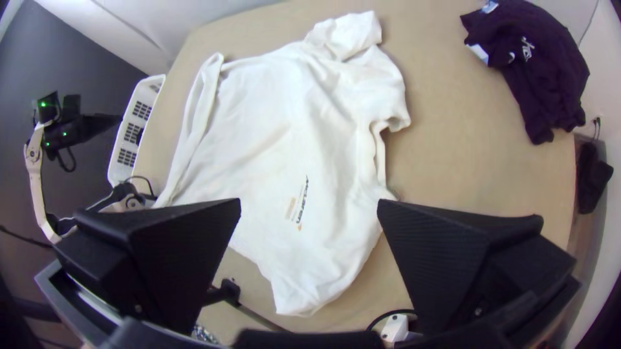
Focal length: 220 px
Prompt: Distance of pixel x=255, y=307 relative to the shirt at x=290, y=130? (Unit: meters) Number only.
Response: 0.349

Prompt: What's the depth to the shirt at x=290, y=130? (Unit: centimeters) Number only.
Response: 39.7

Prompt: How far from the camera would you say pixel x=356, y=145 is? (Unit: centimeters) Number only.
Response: 33.3

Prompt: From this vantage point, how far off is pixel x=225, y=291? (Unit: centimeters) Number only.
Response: 33.9

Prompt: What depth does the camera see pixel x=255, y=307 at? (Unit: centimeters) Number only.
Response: 33.2

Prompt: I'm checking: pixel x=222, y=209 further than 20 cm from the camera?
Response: no

